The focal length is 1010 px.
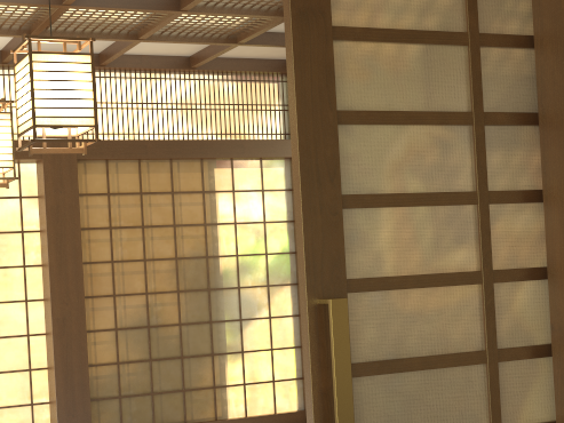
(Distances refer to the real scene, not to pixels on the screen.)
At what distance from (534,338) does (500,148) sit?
0.45 meters

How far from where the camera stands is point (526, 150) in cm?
244

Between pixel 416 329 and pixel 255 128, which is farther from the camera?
pixel 255 128

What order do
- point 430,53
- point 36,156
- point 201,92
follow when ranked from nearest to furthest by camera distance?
point 430,53 < point 36,156 < point 201,92

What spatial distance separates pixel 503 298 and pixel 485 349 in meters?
0.13

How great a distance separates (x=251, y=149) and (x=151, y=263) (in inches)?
47.0

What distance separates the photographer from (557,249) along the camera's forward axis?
2362 millimetres

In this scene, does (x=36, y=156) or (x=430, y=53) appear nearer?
(x=430, y=53)

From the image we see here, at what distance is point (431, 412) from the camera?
2.26m

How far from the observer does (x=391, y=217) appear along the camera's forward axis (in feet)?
7.39

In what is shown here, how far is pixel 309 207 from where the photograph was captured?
2.14 m

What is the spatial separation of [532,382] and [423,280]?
0.38m

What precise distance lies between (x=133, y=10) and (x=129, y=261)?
2172 millimetres

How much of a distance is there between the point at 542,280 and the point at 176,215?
17.7 ft

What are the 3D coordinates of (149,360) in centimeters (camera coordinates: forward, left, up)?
(744, 98, -111)

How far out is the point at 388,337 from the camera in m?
2.22

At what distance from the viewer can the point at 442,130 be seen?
91.8 inches

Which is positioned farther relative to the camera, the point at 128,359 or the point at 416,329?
the point at 128,359

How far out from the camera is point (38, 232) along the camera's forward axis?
724 centimetres

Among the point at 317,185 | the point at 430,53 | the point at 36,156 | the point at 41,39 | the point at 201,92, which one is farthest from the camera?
the point at 201,92

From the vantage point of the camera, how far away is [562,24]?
2.34 meters

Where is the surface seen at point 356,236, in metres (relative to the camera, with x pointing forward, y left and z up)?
(2.20, -0.16, -0.05)

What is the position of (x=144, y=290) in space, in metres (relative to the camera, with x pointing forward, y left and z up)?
(7.48, 1.02, -0.59)
